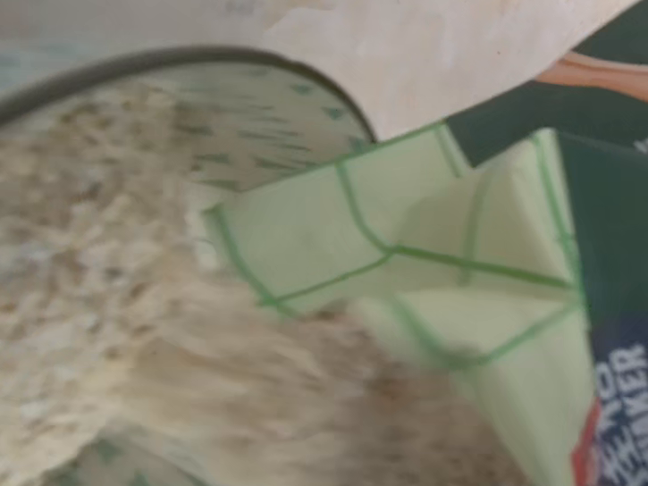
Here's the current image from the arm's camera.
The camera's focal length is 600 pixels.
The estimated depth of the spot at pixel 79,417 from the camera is 13.3 cm.
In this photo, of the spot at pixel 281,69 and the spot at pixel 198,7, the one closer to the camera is the spot at pixel 281,69.
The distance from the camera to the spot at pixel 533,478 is 7.6 cm.
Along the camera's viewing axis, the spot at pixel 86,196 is 10.9 cm out.
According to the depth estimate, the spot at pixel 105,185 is 11.0 cm from the camera.
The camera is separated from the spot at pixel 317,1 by 18.5 cm.
